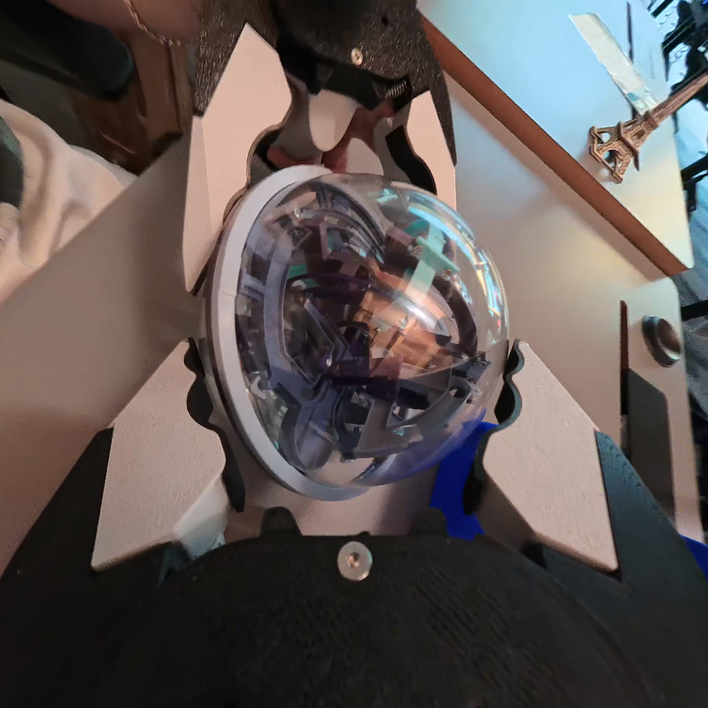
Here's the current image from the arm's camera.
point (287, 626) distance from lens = 1.7in
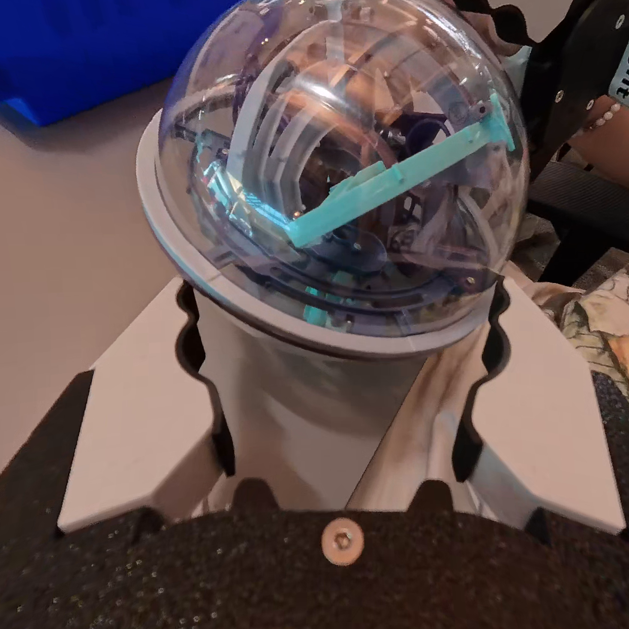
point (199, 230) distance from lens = 4.4in
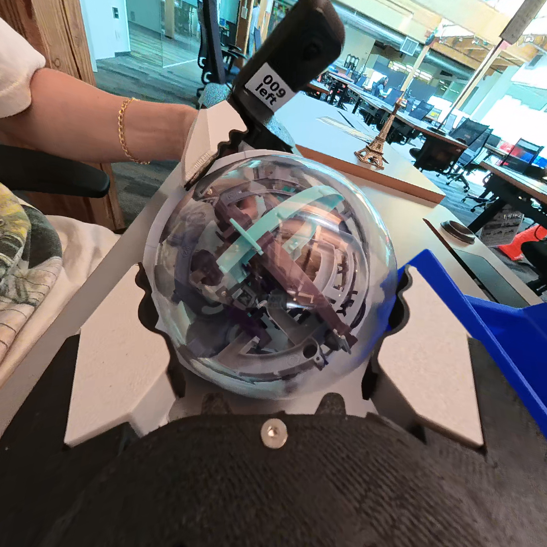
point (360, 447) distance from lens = 1.9in
